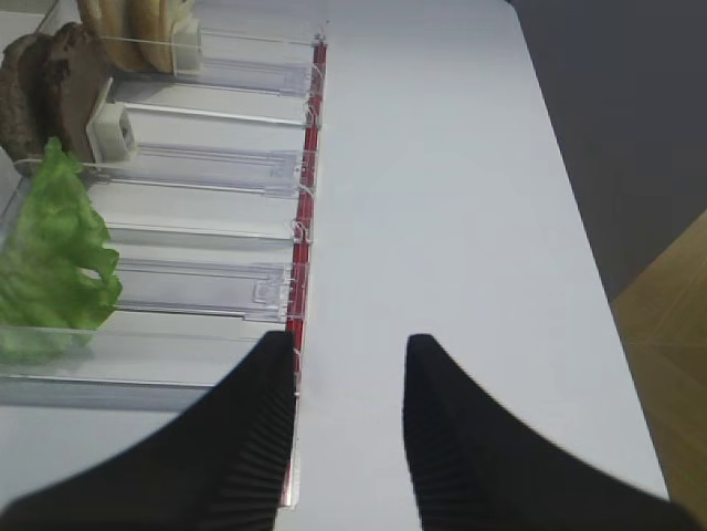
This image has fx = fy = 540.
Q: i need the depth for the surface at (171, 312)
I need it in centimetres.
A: 33.0
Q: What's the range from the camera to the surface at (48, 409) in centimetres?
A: 29.5
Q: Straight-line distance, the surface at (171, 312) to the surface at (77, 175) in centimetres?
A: 9.7
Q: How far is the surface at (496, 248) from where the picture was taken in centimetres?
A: 39.0
